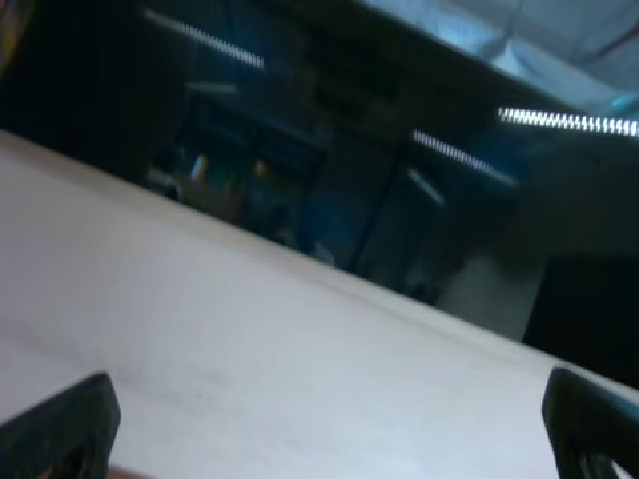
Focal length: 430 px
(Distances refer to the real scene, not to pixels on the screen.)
How far off is pixel <602, 435> from pixel <481, 198>?
Answer: 69.6 cm
Find which of pixel <609, 140> and pixel <0, 160> lies farther from the camera.
Answer: Pixel <609, 140>
Find the distance between pixel <1, 33> and the camera.
Answer: 62.9 cm
Pixel <1, 33> is how far from pixel <0, 160>?
Answer: 18.1 cm
